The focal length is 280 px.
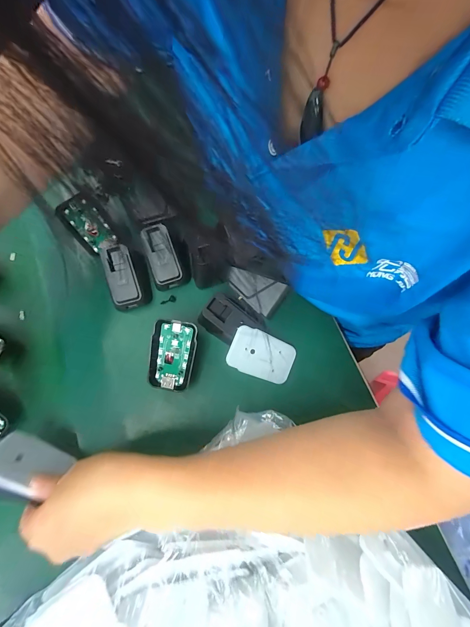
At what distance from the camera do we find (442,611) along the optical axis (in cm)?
18.9

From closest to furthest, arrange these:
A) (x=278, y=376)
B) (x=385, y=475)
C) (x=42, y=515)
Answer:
(x=385, y=475) < (x=42, y=515) < (x=278, y=376)

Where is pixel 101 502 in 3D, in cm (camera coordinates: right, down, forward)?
(-9.0, 12.8, 18.8)

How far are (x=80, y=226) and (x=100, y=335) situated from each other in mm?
125

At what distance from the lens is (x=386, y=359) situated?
18.77 inches

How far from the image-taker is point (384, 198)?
0.502 feet

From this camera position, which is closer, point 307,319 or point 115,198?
point 307,319

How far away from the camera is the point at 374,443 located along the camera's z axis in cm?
17.4

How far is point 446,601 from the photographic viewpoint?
0.193 meters

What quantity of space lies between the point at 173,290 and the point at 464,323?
0.268m

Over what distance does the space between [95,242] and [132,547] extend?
0.974 feet

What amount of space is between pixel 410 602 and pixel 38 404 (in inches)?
14.24

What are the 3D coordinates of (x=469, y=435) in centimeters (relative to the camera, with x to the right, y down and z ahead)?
(11.4, 5.9, 13.4)

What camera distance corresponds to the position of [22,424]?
0.946ft

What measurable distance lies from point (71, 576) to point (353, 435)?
0.245 meters

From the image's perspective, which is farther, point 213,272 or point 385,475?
point 213,272

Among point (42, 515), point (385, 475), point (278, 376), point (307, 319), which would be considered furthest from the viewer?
point (307, 319)

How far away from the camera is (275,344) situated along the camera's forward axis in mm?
291

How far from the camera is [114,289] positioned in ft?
1.001

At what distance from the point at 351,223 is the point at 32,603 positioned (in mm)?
377

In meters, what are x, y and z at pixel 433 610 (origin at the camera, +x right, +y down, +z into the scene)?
(0.136, 0.203, 0.186)

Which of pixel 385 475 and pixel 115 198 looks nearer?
pixel 385 475

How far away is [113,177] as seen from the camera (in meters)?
0.361
